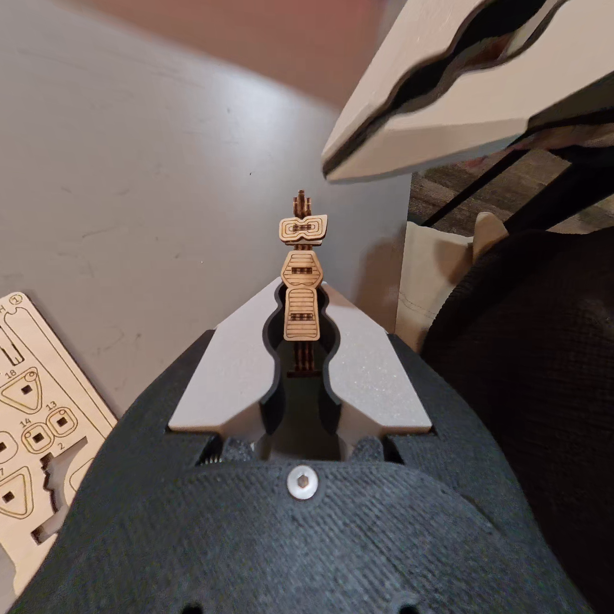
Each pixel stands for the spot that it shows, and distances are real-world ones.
<question>The point at (605, 480) from the point at (32, 29), distance? Round it. Reply in plain English.</question>
<answer>Looks like 39cm.</answer>
<question>Which of the point at (578, 52) and the point at (138, 12) is at the greater distance from the camera? Reply in plain English.</question>
<answer>That would be the point at (138, 12).</answer>
<question>camera to the point at (32, 29) distance pls
Round it. Reply in plain English.</question>
<answer>Approximately 15cm.</answer>
<question>Can you see whether the point at (605, 480) or the point at (353, 442) is farther from the camera? Reply in plain English.</question>
<answer>The more distant is the point at (605, 480).</answer>
<question>How far away from the viewer does the point at (357, 184) sit? Round it. Reply in plain English.</question>
<answer>18cm, roughly.</answer>
<question>Report the depth value at the point at (137, 6). Round it. Reply in plain English.</question>
<answer>Approximately 17cm.</answer>
<question>How distant is the point at (138, 12) from the point at (578, 52)? Round it. Reply in plain English.</question>
<answer>Roughly 25cm in a straight line.</answer>
